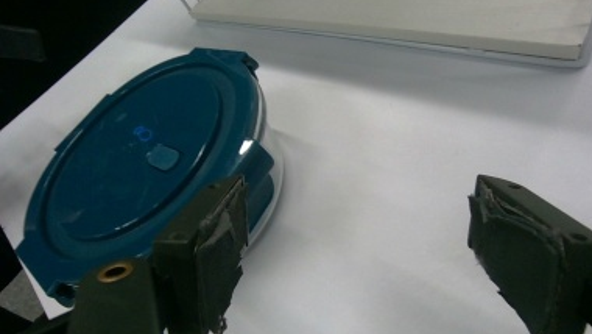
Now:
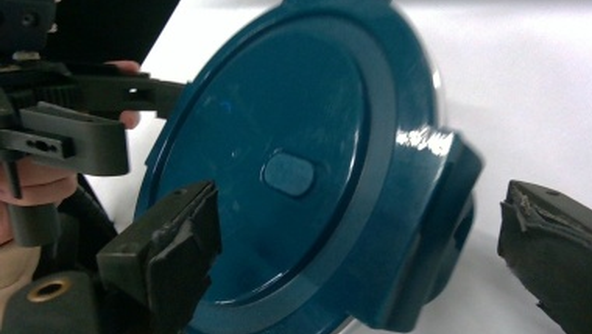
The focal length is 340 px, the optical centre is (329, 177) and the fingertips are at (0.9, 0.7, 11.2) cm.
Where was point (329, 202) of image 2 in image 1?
[183, 173]
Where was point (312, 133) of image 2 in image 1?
[183, 134]
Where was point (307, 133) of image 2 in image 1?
[180, 134]
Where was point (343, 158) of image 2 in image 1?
[197, 149]
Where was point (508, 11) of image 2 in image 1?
[333, 88]
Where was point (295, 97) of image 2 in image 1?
[175, 112]
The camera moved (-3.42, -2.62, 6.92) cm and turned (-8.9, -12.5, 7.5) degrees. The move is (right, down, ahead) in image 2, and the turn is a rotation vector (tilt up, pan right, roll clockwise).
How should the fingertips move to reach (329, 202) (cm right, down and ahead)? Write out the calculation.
Match in image 1: (183, 173)
Lens distortion: small
Corrected for the turn = (183, 173) rotated by (8.9, 12.5, -7.5) degrees = (261, 135)
Shift in x = 261 − 329 = -68 px
Pixels from centre = 261 − 329 = -68 px
Depth = (focal length × move right − pixels from centre × move ahead) ÷ shift = (340 × (-3.42) − (-68) × 6.92) ÷ (-68) = (-1162.8 − (-470.56)) ÷ (-68) = -692.24 ÷ (-68) = 10.2 cm
Right of the camera = (x − centre x) × depth ÷ focal length = (329 − 329) × 10.2 ÷ 340 = 0.0 cm
Down from the camera = (y − centre y) × depth ÷ focal length = (202 − 177) × 10.2 ÷ 340 = 0.7 cm
From the fingertips = (right, down, depth) − fingertips = (0.0, 0.7, 10.2) − (0.9, 0.7, 11.2) = (-0.9, 0.0, -1.0) cm
Between the fingers? yes
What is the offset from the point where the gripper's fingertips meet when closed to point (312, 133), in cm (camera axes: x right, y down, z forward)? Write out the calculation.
Match in image 1: (183, 134)
Lens distortion: small
Corrected for the turn = (183, 134) rotated by (8.9, 12.5, -7.5) degrees = (254, 98)
Shift in x = 254 − 312 = -58 px
Pixels from centre = 254 − 329 = -75 px
Depth = (focal length × move right − pixels from centre × move ahead) ÷ shift = (340 × (-3.42) − (-75) × 6.92) ÷ (-58) = (-1162.8 − (-519)) ÷ (-58) = -643.8 ÷ (-58) = 11.1 cm
Right of the camera = (x − centre x) × depth ÷ focal length = (312 − 329) × 11.1 ÷ 340 = -0.6 cm
Down from the camera = (y − centre y) × depth ÷ focal length = (133 − 177) × 11.1 ÷ 340 = -1.4 cm
From the fingertips = (right, down, depth) − fingertips = (-0.6, -1.4, 11.1) − (0.9, 0.7, 11.2) = (-1.5, -2.1, -0.1) cm
Between the fingers? no
